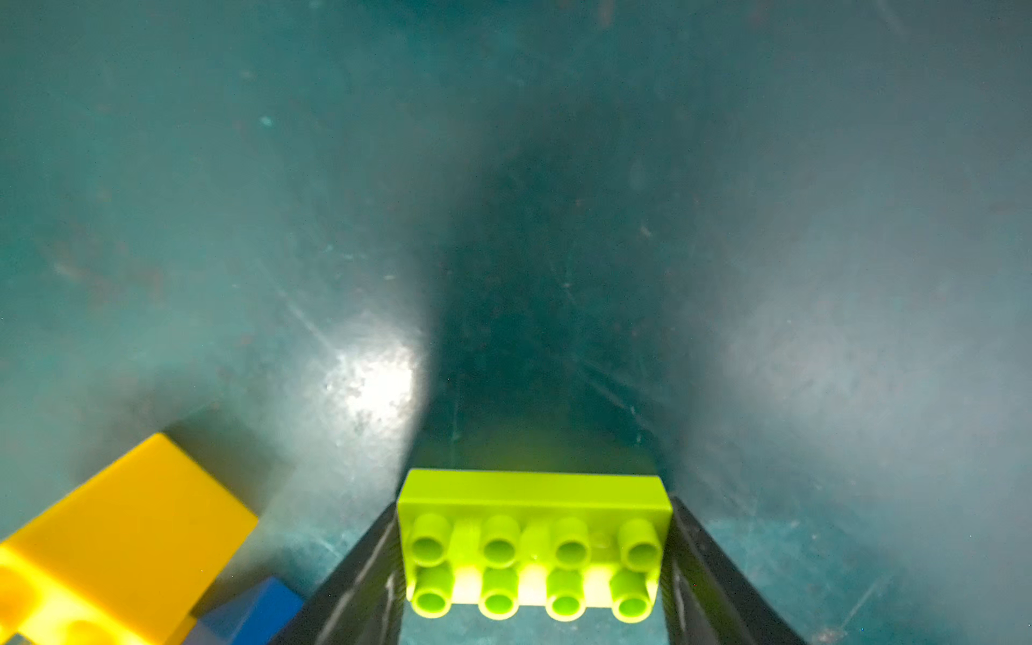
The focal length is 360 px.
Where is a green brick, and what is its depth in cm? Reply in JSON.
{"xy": [510, 540], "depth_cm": 7.7}
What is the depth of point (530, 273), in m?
0.07
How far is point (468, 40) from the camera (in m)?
0.06
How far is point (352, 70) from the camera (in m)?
0.06
